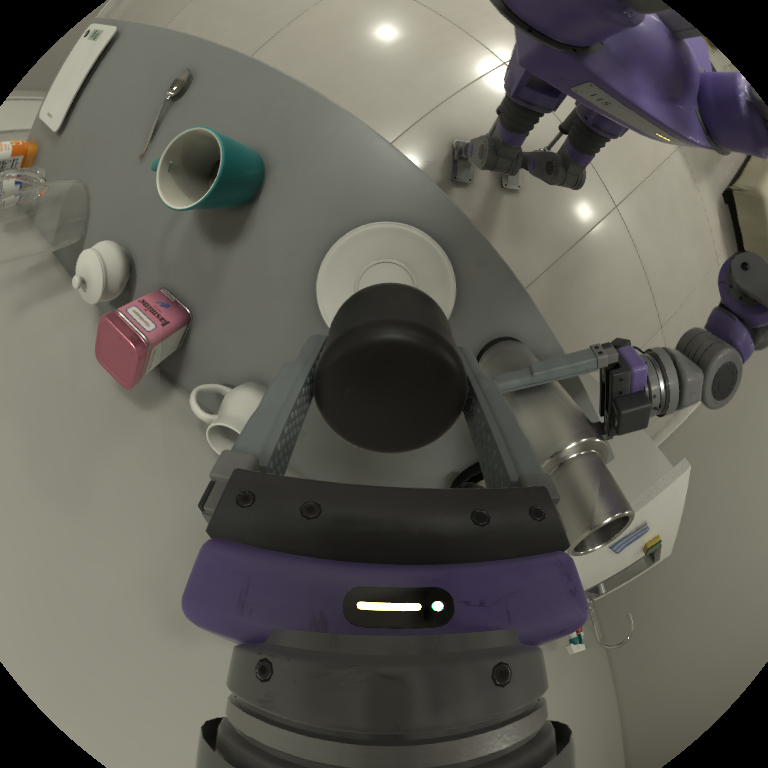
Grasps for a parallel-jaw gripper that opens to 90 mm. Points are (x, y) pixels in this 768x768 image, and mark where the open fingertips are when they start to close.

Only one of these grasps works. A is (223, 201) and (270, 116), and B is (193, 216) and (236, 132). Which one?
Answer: B

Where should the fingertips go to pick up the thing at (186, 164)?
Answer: [[192, 214], [222, 128]]

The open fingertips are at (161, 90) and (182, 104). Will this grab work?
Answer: Yes

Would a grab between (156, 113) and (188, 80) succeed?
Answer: No

